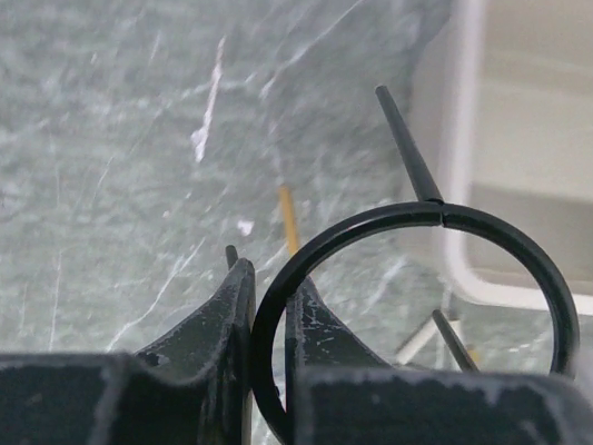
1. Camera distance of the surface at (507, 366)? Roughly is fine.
0.42 m.
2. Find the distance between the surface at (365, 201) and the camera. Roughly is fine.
0.41 m.
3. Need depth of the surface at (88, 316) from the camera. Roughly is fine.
0.37 m.
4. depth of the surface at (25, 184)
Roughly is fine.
0.37 m.
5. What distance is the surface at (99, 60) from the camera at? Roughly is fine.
0.38 m.
